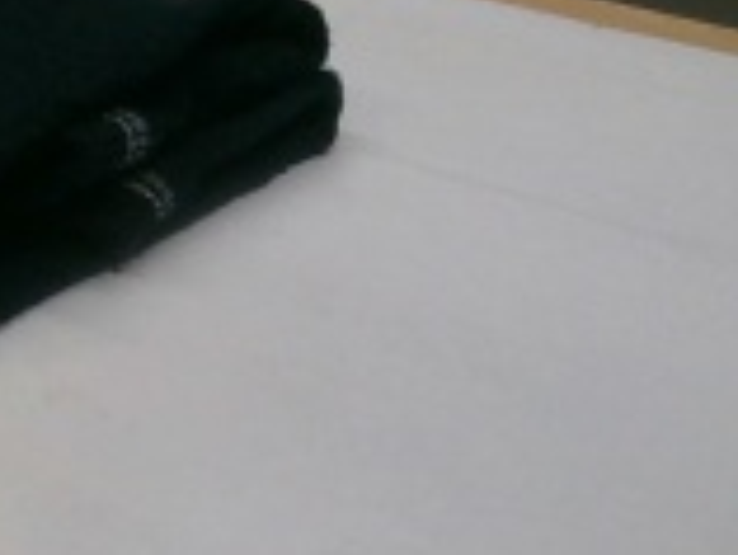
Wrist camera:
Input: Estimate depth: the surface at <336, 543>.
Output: Roughly 174 mm
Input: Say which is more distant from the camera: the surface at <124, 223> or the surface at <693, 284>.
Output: The surface at <693, 284>
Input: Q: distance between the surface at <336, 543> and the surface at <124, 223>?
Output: Roughly 91 mm
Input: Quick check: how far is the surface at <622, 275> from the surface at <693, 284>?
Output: Roughly 17 mm
